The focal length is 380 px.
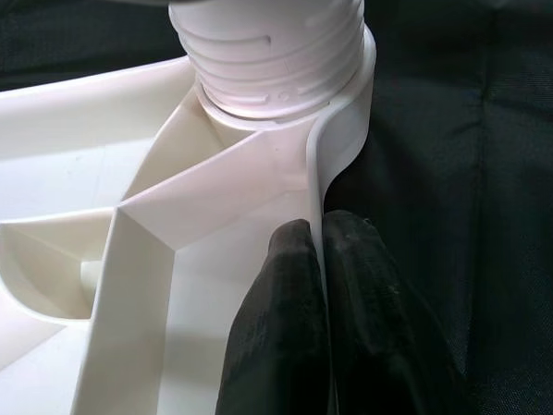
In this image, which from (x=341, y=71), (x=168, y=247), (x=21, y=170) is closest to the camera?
(x=341, y=71)

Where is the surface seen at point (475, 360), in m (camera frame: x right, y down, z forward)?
(0.059, 0.045, 0.108)

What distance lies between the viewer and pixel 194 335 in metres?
0.12

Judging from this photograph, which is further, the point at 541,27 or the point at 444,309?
the point at 541,27

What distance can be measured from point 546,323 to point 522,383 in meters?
0.02

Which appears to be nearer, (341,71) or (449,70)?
(341,71)

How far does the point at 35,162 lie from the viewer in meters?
0.20

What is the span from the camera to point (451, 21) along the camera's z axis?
17.0 centimetres

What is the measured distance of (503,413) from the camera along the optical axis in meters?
0.10

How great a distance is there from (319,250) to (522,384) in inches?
2.96

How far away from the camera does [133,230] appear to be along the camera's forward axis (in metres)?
0.13

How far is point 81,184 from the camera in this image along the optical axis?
183 millimetres

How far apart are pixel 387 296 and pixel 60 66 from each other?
0.22m

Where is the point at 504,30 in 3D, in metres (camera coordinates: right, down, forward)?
(0.101, -0.079, 0.161)

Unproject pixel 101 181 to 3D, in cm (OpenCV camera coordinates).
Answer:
(-8.3, -1.2, 18.0)

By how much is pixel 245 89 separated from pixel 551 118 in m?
0.12

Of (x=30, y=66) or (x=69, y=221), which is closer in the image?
(x=69, y=221)

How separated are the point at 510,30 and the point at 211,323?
0.17 meters

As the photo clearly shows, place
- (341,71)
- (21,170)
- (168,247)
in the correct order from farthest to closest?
(21,170)
(168,247)
(341,71)

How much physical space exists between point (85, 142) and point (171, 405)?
0.457ft

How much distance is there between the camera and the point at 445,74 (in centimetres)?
15.7

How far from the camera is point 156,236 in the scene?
13.8 centimetres

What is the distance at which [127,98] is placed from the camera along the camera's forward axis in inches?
6.59
